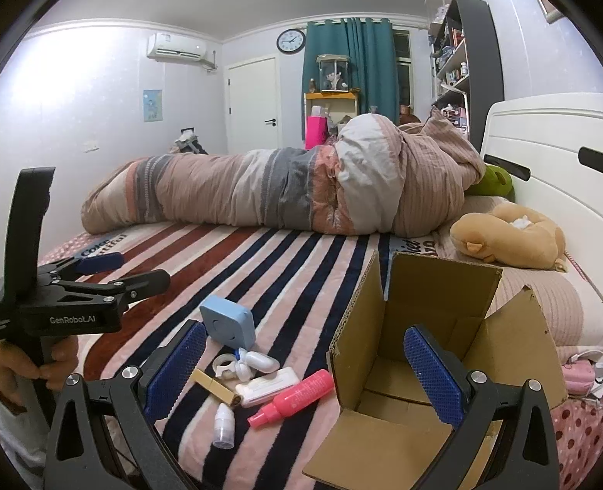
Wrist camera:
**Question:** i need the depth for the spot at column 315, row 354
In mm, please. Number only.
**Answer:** 327

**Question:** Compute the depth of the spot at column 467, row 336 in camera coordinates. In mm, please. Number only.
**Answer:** 227

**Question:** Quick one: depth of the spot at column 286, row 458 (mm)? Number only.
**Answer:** 183

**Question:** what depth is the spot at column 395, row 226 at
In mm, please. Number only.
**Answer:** 651

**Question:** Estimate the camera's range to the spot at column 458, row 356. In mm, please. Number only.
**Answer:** 242

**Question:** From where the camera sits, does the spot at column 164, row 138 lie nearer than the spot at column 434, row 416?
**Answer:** no

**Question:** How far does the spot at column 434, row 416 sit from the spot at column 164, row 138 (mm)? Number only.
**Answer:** 3093

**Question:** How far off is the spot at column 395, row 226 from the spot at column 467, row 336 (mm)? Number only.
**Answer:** 461

